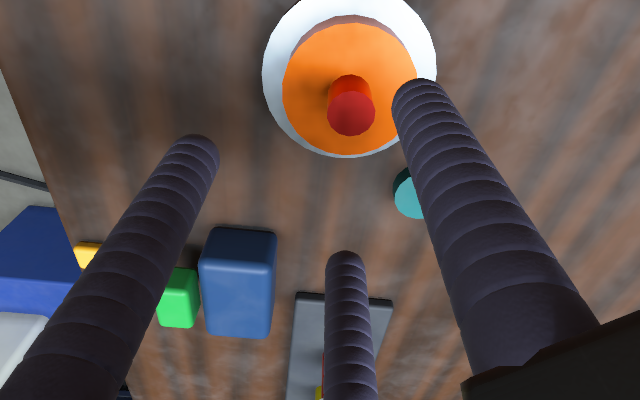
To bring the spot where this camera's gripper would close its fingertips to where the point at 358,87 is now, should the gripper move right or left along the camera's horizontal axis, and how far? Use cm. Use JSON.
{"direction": "right", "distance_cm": 2.1}

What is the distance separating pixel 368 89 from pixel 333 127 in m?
0.03

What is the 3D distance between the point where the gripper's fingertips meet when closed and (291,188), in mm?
168

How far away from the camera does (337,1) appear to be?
212 mm

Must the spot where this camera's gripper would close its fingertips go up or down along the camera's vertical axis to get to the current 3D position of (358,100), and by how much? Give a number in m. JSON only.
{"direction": "up", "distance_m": 0.043}

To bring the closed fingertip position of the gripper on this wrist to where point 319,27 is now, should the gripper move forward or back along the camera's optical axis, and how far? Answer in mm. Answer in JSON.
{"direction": "forward", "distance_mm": 68}

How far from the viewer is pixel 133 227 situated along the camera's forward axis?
87mm

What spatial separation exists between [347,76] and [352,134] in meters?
0.03

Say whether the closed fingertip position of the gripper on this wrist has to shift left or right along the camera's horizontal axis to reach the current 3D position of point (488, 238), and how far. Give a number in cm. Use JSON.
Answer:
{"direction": "right", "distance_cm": 2.6}

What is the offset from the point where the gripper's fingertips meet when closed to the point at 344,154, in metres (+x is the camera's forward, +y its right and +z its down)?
(0.105, 0.016, -0.020)

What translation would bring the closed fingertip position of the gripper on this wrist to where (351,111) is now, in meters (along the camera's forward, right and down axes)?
(0.060, 0.017, -0.038)

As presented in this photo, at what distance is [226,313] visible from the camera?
0.33 metres

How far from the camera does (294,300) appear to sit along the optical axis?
39.2 centimetres

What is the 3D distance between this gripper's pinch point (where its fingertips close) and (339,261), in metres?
0.04

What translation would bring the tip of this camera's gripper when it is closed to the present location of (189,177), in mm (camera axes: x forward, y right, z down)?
(-33, -37, 3)

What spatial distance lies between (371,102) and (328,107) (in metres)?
0.02

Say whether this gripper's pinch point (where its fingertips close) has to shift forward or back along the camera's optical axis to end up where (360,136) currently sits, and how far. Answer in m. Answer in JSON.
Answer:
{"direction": "forward", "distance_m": 0.097}

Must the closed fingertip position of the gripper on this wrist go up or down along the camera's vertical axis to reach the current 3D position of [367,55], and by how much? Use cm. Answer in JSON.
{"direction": "up", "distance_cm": 7.0}

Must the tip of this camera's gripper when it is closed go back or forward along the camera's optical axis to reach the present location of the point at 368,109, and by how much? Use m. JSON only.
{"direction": "forward", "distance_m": 0.059}

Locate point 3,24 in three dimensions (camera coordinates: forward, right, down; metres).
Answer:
(0.238, -0.199, -0.111)
